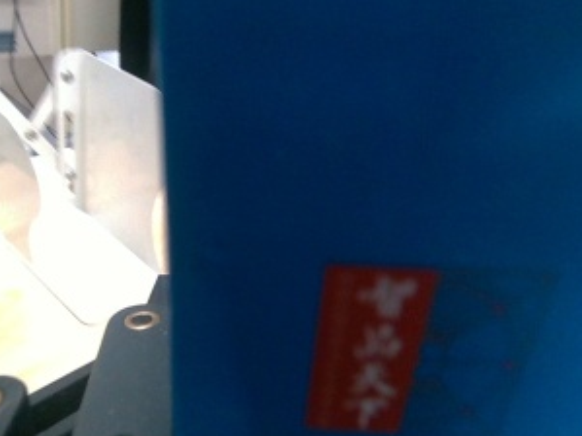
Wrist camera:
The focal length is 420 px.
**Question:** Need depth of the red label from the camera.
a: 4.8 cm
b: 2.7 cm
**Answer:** a

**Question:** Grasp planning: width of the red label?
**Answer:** 1.2 cm

